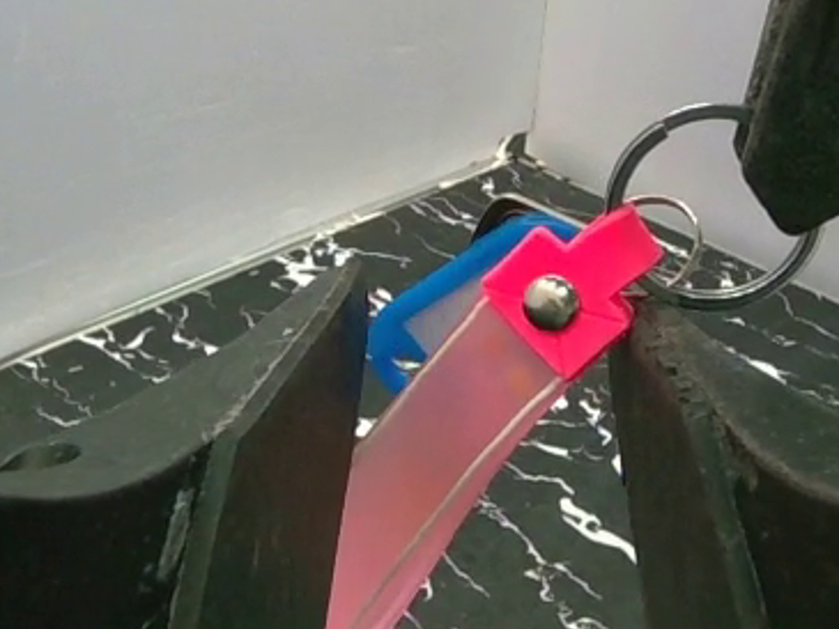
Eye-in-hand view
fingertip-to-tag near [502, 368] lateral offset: Right by 3 millimeters
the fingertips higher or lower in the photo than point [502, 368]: Higher
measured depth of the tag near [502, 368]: 124 millimeters
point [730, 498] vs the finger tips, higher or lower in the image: Lower
